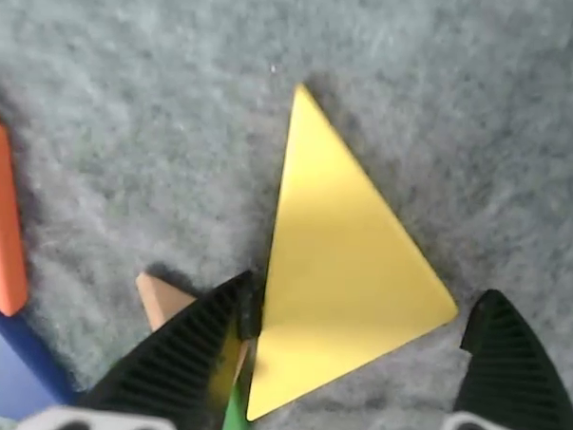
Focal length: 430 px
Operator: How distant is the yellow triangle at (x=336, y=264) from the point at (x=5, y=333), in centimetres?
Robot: around 9.1 cm
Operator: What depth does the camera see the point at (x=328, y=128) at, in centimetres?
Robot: around 9.3 cm
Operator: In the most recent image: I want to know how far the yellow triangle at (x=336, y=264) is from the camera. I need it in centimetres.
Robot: around 10.5 cm
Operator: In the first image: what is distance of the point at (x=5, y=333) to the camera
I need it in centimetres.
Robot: around 11.6 cm
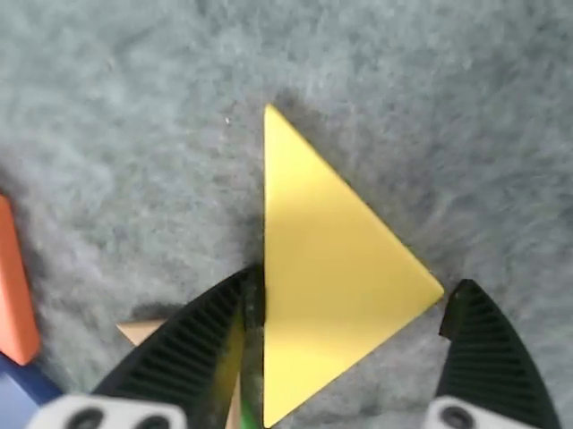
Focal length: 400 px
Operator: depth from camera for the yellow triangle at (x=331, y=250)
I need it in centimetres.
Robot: around 10.7 cm
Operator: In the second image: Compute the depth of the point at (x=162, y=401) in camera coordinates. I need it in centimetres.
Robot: around 7.8 cm
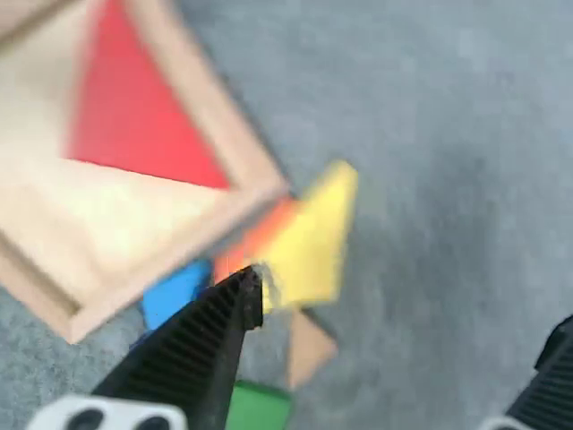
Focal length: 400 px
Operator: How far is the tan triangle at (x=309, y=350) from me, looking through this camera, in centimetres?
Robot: around 21.7 cm
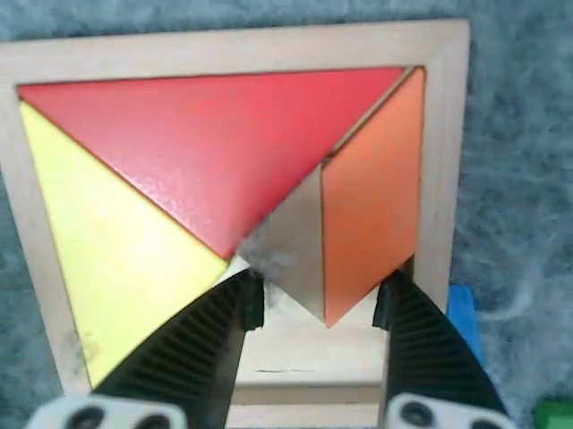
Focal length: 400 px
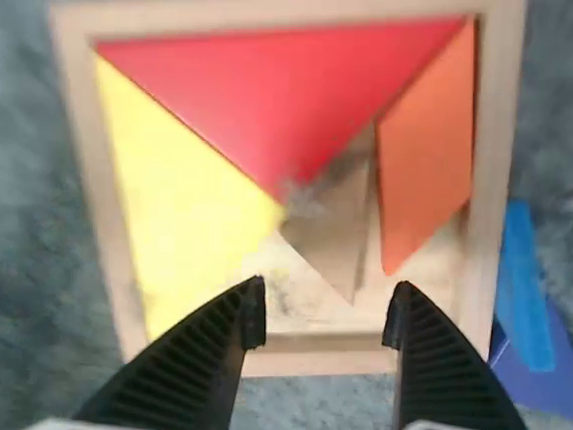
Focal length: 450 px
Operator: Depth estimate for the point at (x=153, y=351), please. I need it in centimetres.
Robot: around 9.6 cm
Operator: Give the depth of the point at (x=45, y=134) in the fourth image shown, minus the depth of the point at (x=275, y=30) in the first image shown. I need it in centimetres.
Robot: 2.8 cm
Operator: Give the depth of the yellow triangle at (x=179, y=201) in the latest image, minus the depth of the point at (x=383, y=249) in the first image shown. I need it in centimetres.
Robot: 3.9 cm
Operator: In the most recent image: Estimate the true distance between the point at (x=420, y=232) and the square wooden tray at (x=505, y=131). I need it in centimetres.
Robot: around 3.7 cm
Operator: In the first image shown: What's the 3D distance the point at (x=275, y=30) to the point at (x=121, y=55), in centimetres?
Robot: around 3.3 cm
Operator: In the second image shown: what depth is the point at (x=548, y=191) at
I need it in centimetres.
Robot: around 11.1 cm
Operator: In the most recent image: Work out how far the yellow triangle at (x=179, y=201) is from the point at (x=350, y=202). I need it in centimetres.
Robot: around 5.3 cm
